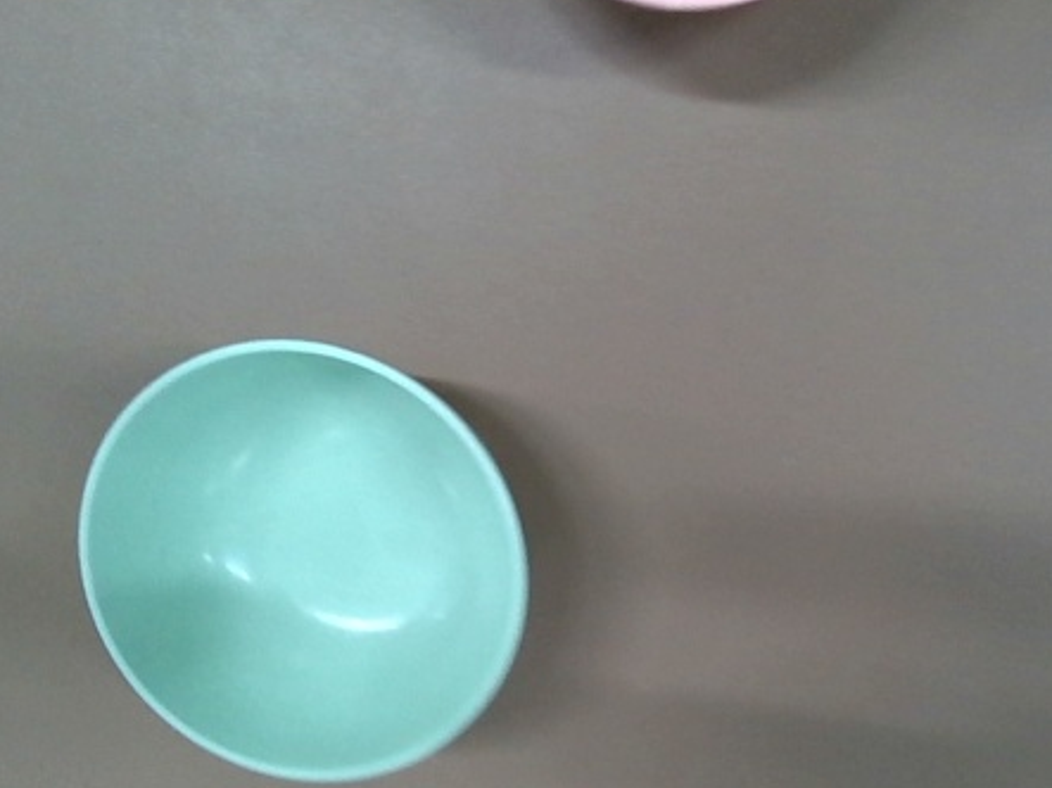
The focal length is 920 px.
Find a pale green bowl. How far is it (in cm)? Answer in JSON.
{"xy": [300, 544], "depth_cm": 32.1}
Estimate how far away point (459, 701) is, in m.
0.28
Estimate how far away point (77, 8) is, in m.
0.29
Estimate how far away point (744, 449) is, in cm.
30.5
